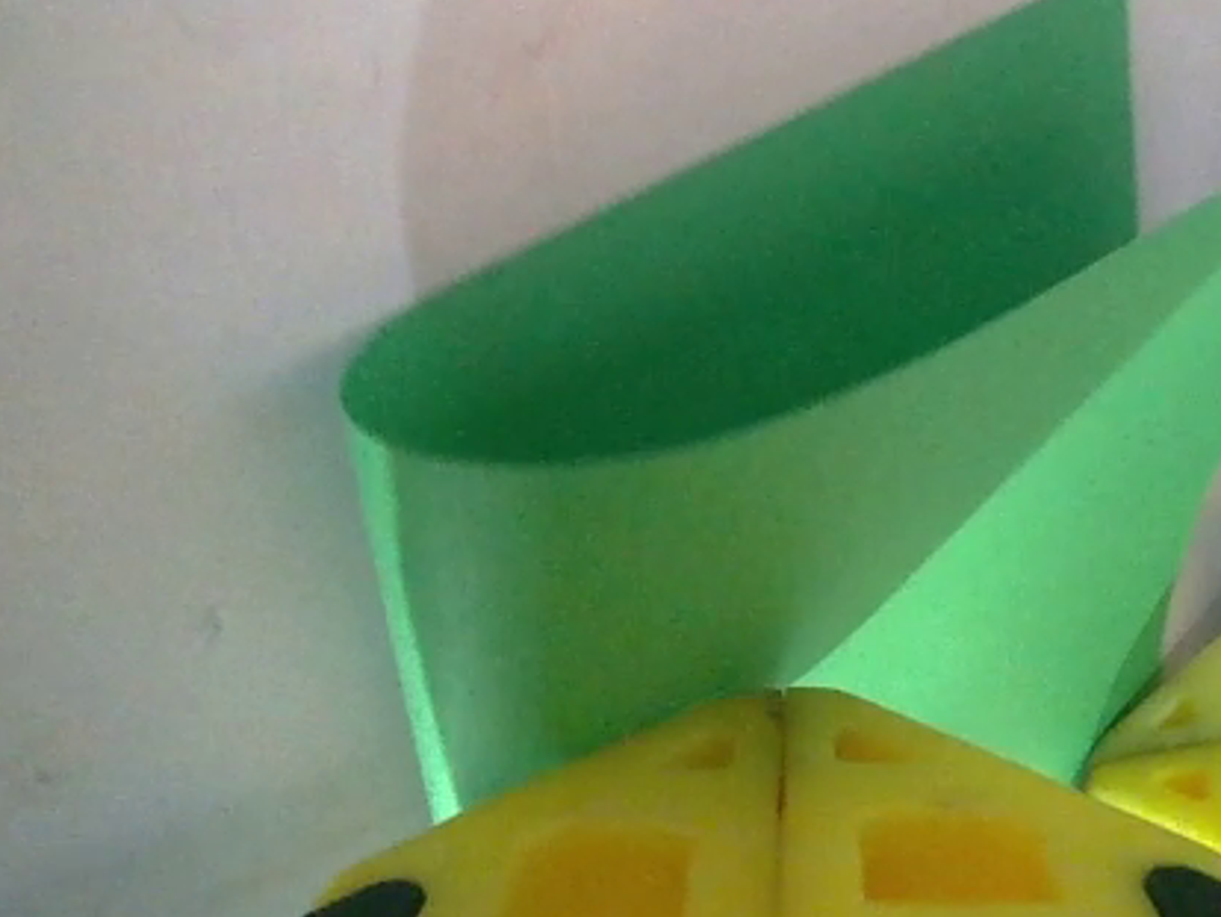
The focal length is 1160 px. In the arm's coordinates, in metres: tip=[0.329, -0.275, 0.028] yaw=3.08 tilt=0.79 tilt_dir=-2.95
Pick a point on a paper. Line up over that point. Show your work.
Paper: pixel (794, 470)
Spot straight below the gripper: (697, 696)
Gap right in the picture ~ 0.010 m
Gap up in the picture ~ 0.020 m
Picture right, in the arm's axes = (cos(yaw), sin(yaw)) = (cos(3.08), sin(3.08)) = (-0.998, 0.062)
Picture up, in the arm's axes = (-sin(yaw), cos(yaw)) = (-0.062, -0.998)
Move = gap right * picture right + gap up * picture up = 0.010 * (-0.998, 0.062) + 0.020 * (-0.062, -0.998) = (-0.011, -0.019) m
Target = tip + move = (0.329, -0.275) + (-0.011, -0.019) = (0.318, -0.294) m
Distance to move = sqrt((-0.011)**2 + (-0.019)**2) = 0.022 m
Lined up already (within 0.02 m)? 0.022 >= 0.02, so no
